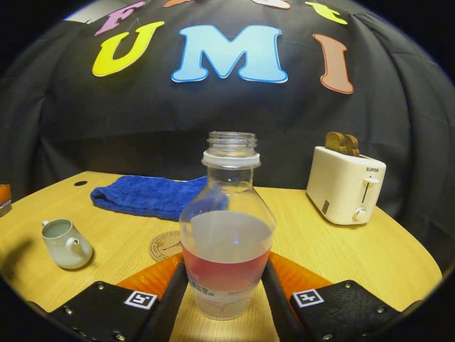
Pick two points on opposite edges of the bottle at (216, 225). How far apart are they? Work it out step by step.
Physical size ≈ 5.6 cm
Edges: (180, 229), (275, 220)
Size in pixels = √((275 − 180)² + (229 − 220)²) = 95 px
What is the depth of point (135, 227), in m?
0.291
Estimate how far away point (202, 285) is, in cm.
9.7
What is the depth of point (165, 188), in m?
0.403
